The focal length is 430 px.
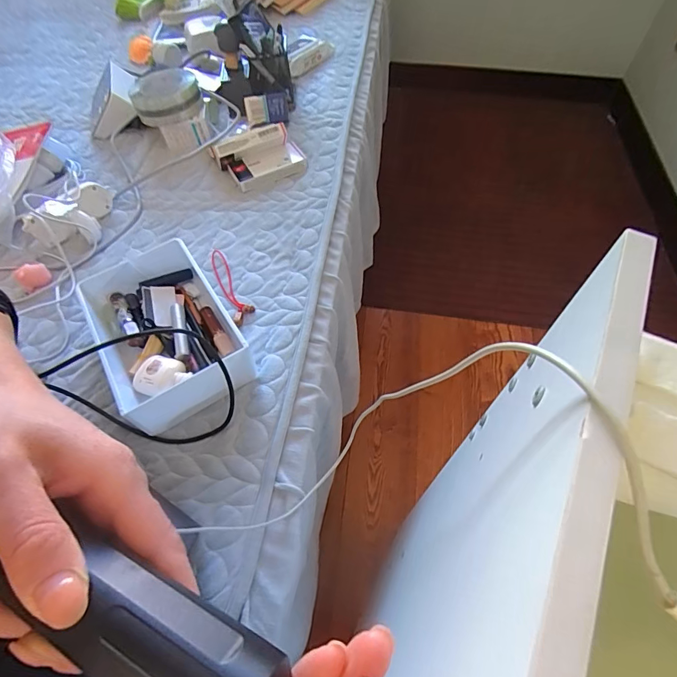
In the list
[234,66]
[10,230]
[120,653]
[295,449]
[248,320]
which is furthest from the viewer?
[234,66]

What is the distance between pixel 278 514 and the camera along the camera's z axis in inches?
17.09

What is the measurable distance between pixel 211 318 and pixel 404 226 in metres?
0.868

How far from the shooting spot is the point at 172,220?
0.706m

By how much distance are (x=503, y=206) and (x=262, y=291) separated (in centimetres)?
98.5

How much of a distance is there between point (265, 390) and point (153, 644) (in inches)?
14.39

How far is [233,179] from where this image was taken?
2.414 feet

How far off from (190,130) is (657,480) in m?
0.853

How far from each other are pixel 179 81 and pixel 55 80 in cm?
40.1

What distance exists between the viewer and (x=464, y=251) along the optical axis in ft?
4.195

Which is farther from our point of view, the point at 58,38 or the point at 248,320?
the point at 58,38

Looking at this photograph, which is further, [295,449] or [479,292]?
[479,292]

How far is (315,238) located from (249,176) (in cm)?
20.8

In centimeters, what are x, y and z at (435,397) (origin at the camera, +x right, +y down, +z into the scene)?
(23.0, 14.0, 101.6)

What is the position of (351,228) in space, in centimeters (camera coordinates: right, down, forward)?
(2.1, -18.1, 69.9)

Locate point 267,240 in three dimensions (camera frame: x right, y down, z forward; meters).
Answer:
(-0.109, -0.150, 0.653)

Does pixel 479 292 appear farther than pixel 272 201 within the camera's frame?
Yes

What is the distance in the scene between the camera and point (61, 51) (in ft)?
3.341

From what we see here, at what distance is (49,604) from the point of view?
140 mm

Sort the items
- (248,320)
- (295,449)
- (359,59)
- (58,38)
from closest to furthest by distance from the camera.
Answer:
(295,449) → (248,320) → (359,59) → (58,38)

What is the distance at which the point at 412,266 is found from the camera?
123.9cm

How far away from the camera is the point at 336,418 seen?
0.642 meters

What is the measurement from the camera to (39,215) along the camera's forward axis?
24.27 inches
